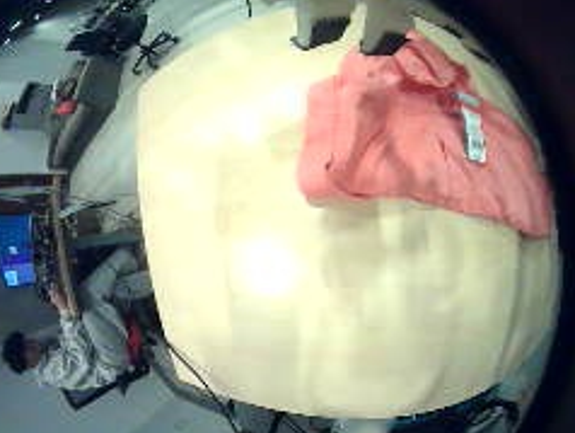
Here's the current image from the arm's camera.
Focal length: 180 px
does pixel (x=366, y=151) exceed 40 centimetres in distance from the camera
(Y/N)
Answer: N.
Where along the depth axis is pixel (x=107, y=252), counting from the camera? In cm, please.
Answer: 90.4 centimetres.
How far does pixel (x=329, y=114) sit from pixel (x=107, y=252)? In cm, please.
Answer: 158.0 centimetres.
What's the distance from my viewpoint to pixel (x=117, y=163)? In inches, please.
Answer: 56.8 inches.
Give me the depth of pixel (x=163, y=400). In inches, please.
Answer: 34.9 inches.
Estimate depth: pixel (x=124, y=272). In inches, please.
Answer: 28.7 inches.
